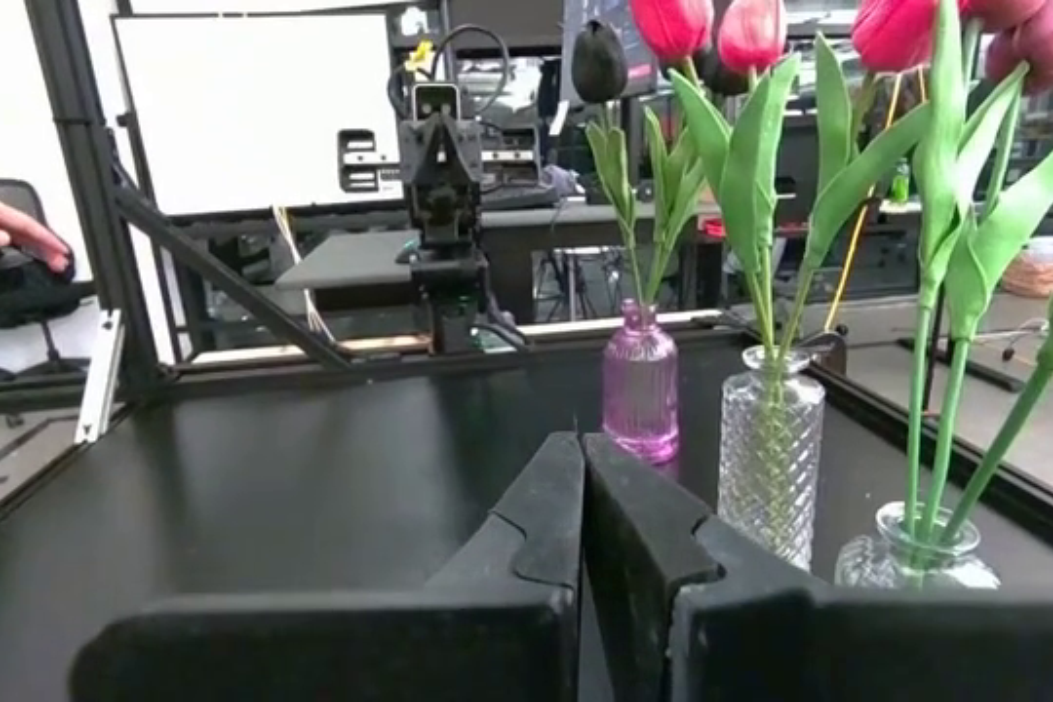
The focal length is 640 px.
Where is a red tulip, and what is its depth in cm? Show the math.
Location: (663, 36)
Endpoints: (640, 32), (710, 32)
Size in pixels = 710 − 640 = 70 px
Real size ≈ 3.0 cm
Depth = focal length × real size ÷ size in pixels = 640 × 3.0 ÷ 70 = 27.4 cm
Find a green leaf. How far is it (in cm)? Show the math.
Location: (833, 88)
Endpoints: (832, 49), (835, 174)
Size in pixels = √((835 − 832)² + (174 − 49)²) = 125 px
Real size ≈ 5.3 cm
Depth = focal length × real size ÷ size in pixels = 640 × 5.3 ÷ 125 = 27.1 cm
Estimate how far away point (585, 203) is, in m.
1.18
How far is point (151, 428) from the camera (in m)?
0.63
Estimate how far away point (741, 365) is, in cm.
72.5
